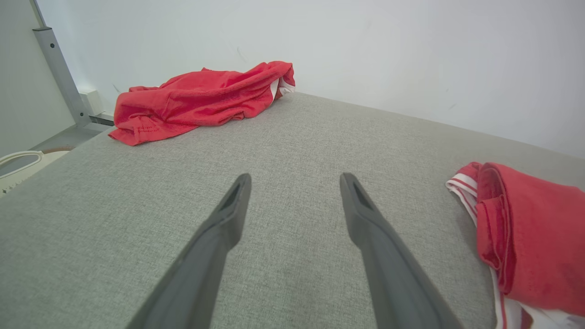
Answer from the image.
- What's the distance to the spot at (346, 168) from the camera position?
1) 0.428 m
2) 0.251 m
3) 0.730 m
- 2
- What's the distance to the spot at (176, 188) from the camera position?
1) 0.421 m
2) 0.212 m
3) 0.299 m
- 2
- What's the distance to the spot at (73, 215) from the camera position?
1) 0.184 m
2) 0.095 m
- 1
